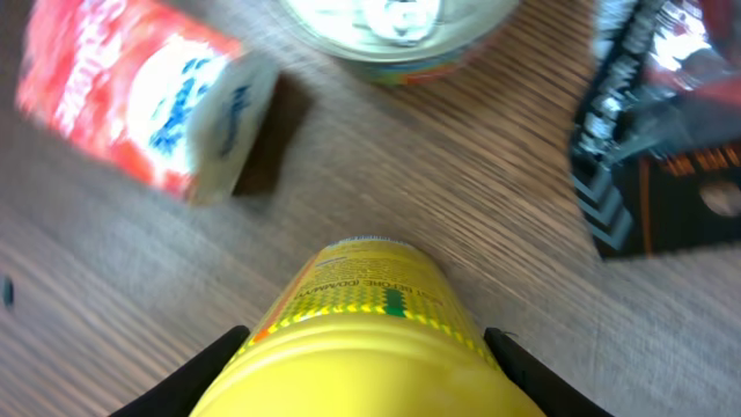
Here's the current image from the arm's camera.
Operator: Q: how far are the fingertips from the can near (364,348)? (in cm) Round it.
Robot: The can near (364,348) is 4 centimetres away.
